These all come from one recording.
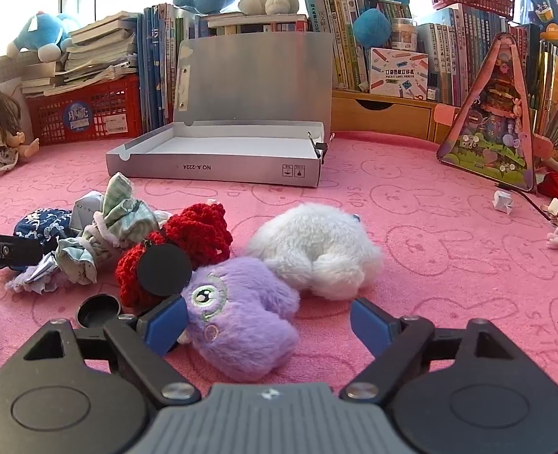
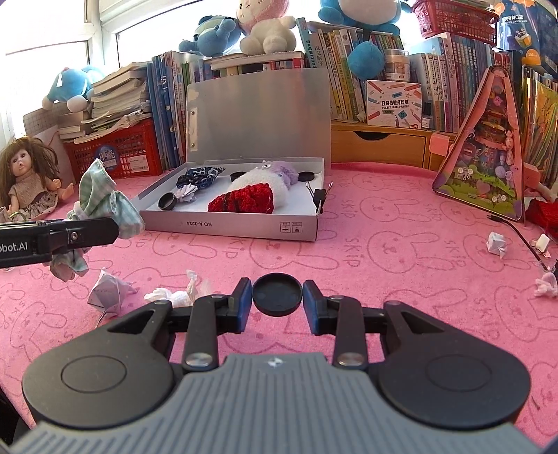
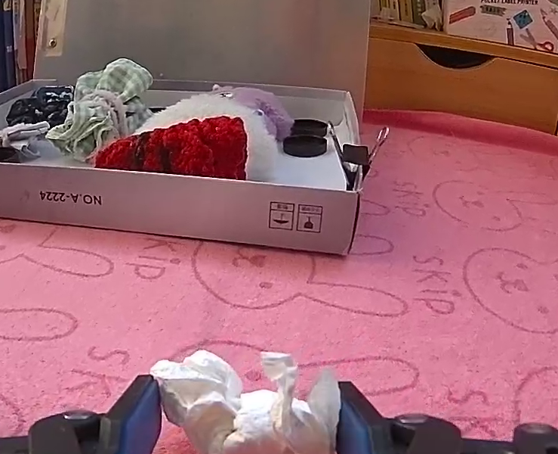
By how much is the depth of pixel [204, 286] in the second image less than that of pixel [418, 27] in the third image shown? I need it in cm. 27.5 cm
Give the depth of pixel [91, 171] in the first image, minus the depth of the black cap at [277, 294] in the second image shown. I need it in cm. 28.7 cm
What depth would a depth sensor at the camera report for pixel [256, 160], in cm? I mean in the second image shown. 50.3 cm
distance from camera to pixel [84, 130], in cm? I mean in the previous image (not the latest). 54.6 cm
